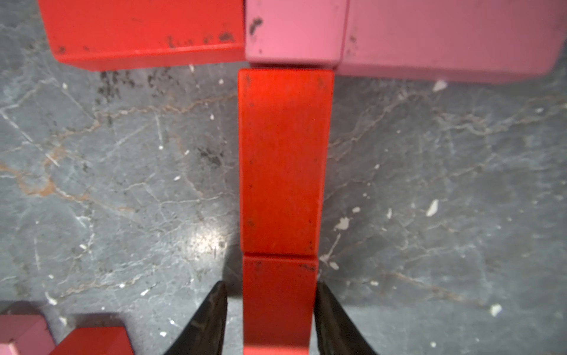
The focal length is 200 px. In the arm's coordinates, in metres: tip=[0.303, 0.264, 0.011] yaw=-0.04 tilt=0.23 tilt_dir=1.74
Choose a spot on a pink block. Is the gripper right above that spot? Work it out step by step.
Pink block: pixel (294, 30)
Where the gripper would land: (274, 291)
Offset right in the image: about 0.006 m
Offset up in the image: about 0.096 m
Image right, in the arm's axes = (cos(yaw), sin(yaw)) = (cos(-0.04), sin(-0.04)) = (0.999, -0.040)
Image up, in the arm's axes = (-sin(yaw), cos(yaw)) = (0.040, 0.999)
Move = offset right * image right + offset up * image up = 0.006 * (0.999, -0.040) + 0.096 * (0.040, 0.999) = (0.010, 0.096) m
Goal = tip + move = (0.303, 0.264) + (0.010, 0.096) = (0.313, 0.360) m
Length of the move = sqrt(0.010^2 + 0.096^2) = 0.097 m
Lined up (within 0.02 m)? 0.097 >= 0.02, so no
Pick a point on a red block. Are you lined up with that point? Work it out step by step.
Red block: pixel (103, 35)
Where the gripper would land: (274, 291)
Offset right in the image: about -0.051 m
Offset up in the image: about 0.096 m
Image right, in the arm's axes = (cos(yaw), sin(yaw)) = (cos(-0.04), sin(-0.04)) = (0.999, -0.040)
Image up, in the arm's axes = (-sin(yaw), cos(yaw)) = (0.040, 0.999)
Move = offset right * image right + offset up * image up = -0.051 * (0.999, -0.040) + 0.096 * (0.040, 0.999) = (-0.047, 0.098) m
Goal = tip + move = (0.303, 0.264) + (-0.047, 0.098) = (0.256, 0.362) m
Length of the move = sqrt((-0.047)^2 + 0.098^2) = 0.109 m
Lined up (within 0.02 m)? 0.109 >= 0.02, so no
